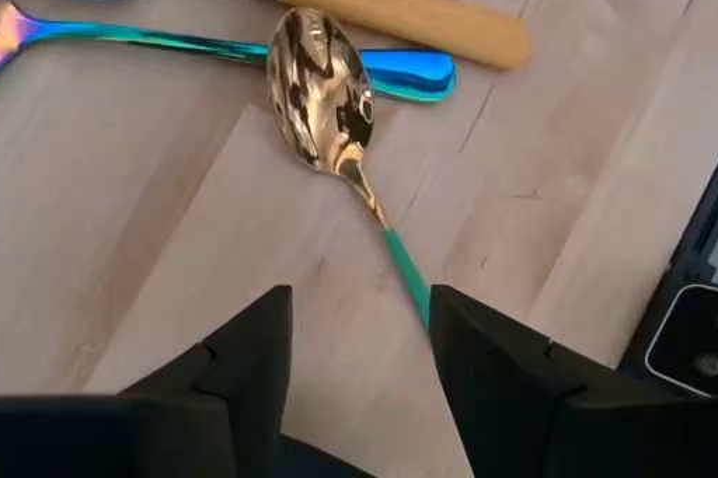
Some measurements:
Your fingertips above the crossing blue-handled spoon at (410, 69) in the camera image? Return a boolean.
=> False.
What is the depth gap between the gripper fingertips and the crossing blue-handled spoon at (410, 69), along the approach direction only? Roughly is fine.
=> Roughly 7 centimeters.
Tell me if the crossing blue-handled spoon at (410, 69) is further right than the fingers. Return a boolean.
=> True
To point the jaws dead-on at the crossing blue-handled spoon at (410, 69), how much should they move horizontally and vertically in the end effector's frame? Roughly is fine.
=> Right by 2 centimeters / up by 5 centimeters.
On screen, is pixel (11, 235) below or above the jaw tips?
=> Above.
